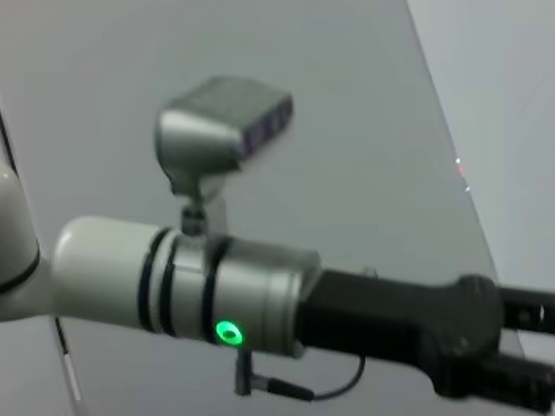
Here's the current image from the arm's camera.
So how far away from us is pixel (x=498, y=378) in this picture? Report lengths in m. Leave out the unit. 0.455
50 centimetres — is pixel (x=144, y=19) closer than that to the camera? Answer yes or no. no
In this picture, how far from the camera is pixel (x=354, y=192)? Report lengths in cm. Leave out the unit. 87.2
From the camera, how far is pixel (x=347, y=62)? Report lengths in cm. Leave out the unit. 91.3
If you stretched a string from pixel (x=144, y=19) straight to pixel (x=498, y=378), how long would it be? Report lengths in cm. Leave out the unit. 54.4
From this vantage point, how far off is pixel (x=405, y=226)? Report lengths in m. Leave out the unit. 0.872
